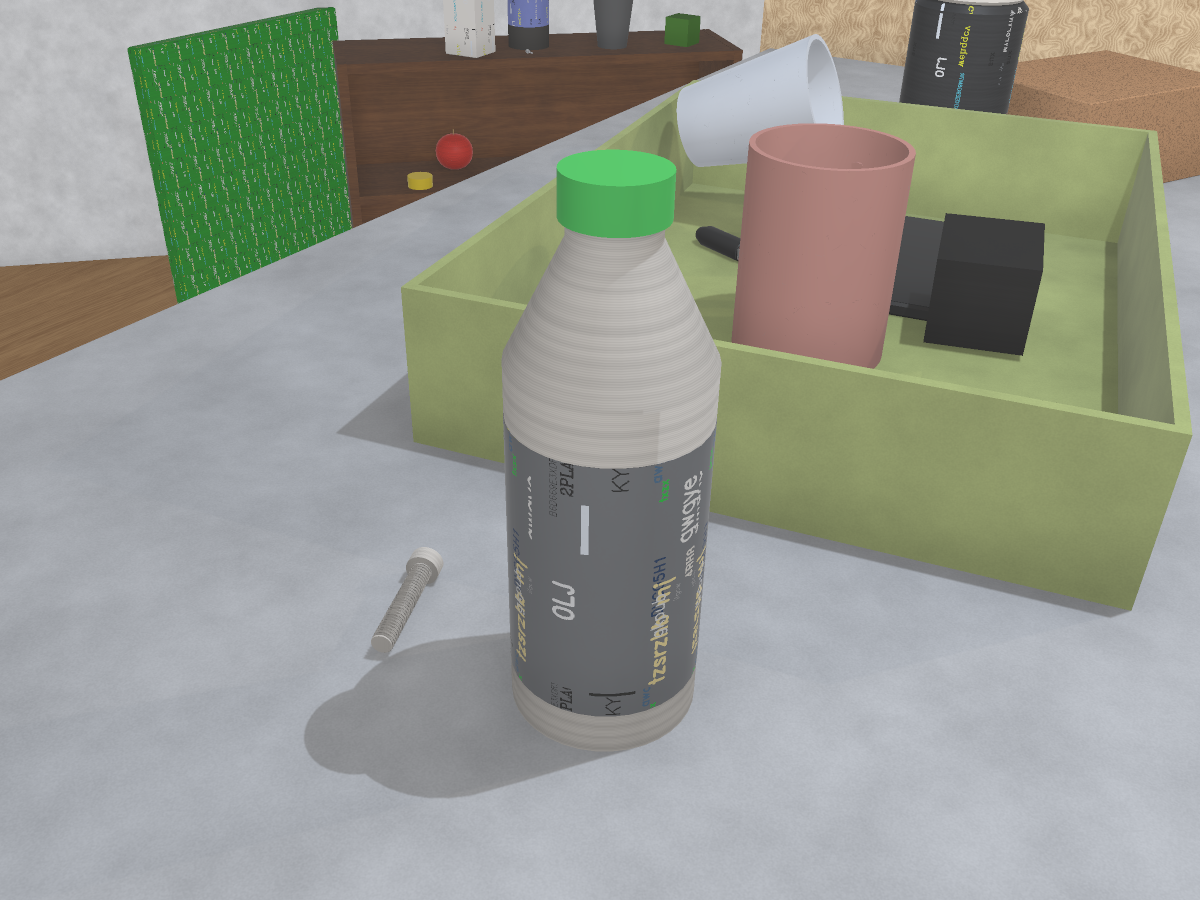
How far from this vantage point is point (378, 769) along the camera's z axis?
0.334 m

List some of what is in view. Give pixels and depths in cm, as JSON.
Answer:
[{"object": "block", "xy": [985, 283], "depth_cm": 54.9}, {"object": "bottle", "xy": [608, 465], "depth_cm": 28.7}]

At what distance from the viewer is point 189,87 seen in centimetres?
252.9

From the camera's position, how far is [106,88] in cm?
281.1

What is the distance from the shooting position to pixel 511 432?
0.301 meters

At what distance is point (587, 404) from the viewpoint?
0.915 ft

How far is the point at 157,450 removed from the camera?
487 millimetres

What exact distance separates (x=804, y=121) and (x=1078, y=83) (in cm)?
28.5

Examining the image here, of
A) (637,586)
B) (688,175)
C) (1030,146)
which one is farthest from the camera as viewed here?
(688,175)

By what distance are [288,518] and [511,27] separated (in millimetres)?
1773

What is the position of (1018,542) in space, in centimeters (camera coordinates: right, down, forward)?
(15.5, 3.4, 40.8)

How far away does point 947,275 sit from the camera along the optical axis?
0.553 meters

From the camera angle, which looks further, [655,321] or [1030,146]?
[1030,146]

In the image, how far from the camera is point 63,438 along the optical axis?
49.4cm

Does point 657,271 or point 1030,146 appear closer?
point 657,271

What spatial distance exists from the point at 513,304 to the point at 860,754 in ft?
0.713

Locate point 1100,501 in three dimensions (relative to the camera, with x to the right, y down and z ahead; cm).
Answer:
(17.6, 1.8, 38.9)

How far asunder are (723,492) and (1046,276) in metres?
0.335
